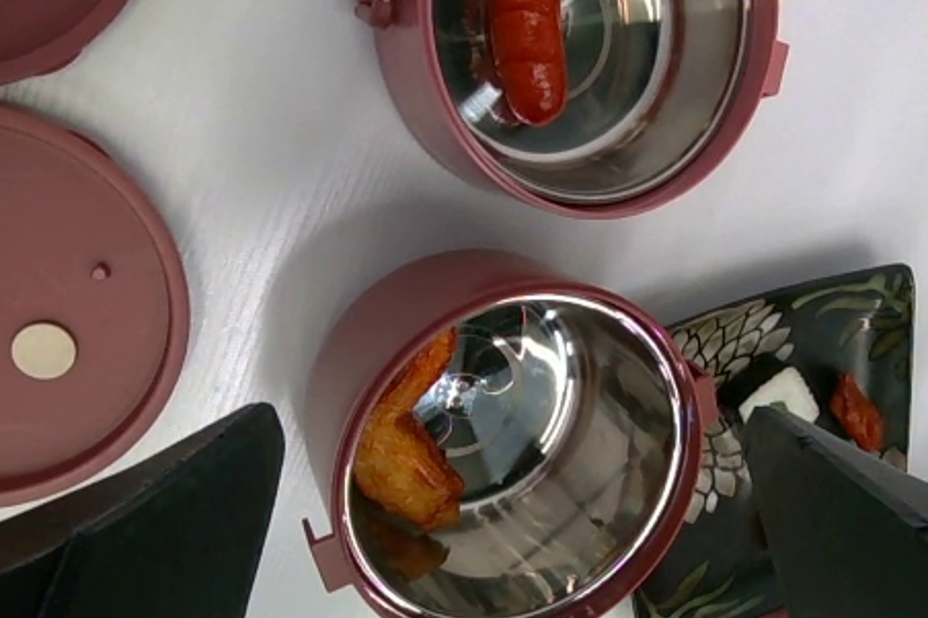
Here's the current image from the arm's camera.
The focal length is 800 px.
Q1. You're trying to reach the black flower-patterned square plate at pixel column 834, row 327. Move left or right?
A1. right

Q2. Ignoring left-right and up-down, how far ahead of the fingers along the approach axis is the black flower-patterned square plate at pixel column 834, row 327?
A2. 19.8 cm

